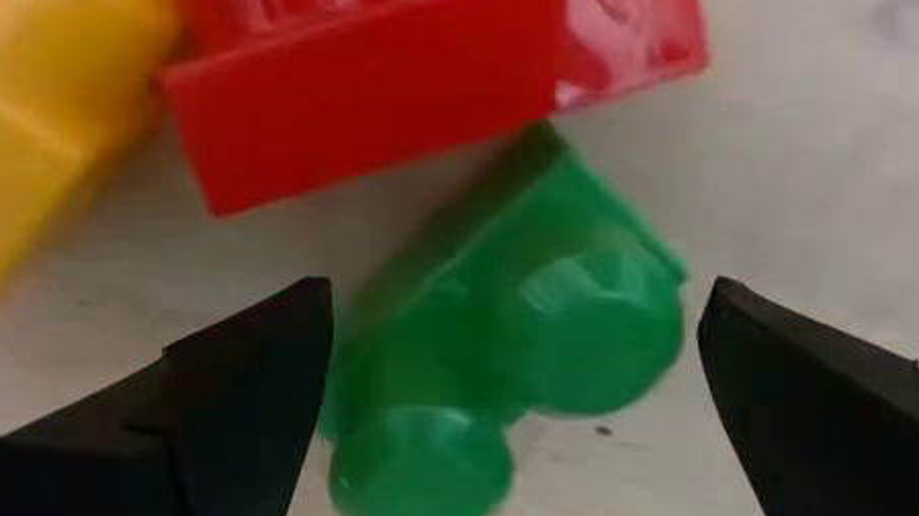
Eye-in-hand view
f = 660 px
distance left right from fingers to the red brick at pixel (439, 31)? Left 13 millimeters.
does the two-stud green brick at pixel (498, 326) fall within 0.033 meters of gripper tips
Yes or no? Yes.
